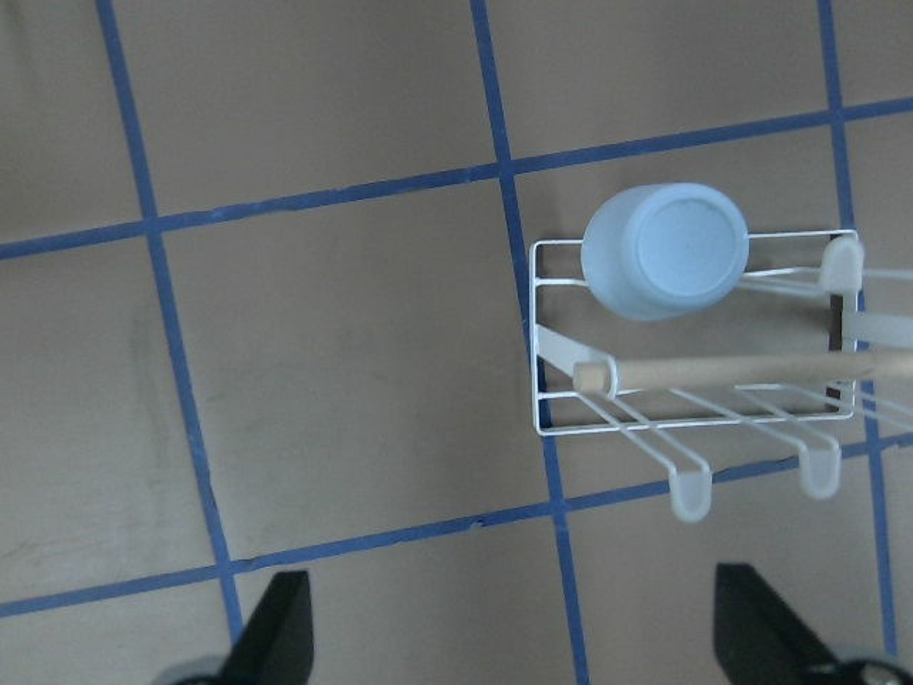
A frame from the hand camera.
Measured at the fingertips, my distance to the cup is 7.4 inches.
